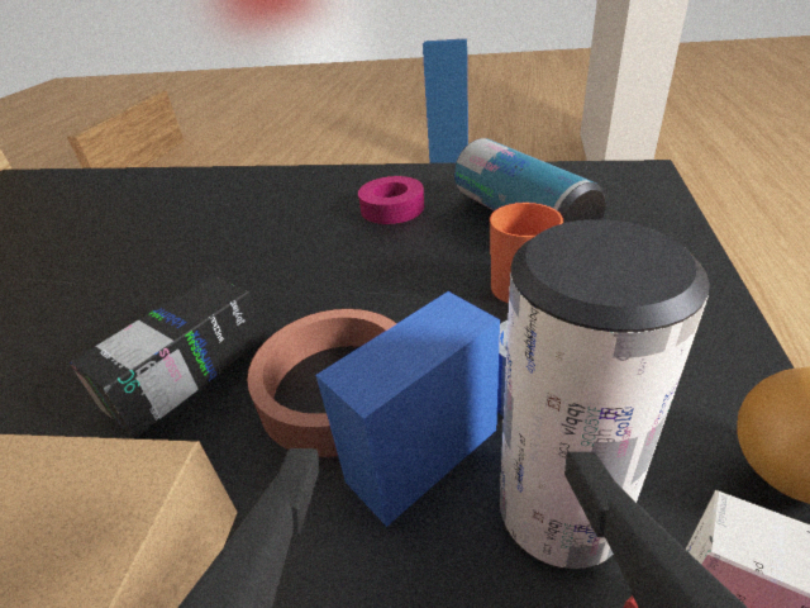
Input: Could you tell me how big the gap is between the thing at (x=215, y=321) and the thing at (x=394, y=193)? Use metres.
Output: 0.16 metres
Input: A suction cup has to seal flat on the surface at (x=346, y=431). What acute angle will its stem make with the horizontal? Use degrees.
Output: 0 deg
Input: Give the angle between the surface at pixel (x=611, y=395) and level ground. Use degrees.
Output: 90 deg
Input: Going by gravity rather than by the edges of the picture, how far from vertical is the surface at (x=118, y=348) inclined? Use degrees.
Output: 90 deg
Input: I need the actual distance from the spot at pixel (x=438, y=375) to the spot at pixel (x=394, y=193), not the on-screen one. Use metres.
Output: 0.31 metres
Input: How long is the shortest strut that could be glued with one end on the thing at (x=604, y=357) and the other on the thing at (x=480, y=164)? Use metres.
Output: 0.18 metres
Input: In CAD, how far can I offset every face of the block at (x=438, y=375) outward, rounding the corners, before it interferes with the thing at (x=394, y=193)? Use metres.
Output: 0.21 metres
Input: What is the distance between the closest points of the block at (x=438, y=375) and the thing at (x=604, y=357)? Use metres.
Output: 0.02 metres
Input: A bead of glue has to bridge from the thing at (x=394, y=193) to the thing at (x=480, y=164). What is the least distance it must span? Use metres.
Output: 0.03 metres
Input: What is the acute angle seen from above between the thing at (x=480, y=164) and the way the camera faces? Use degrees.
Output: 27 deg
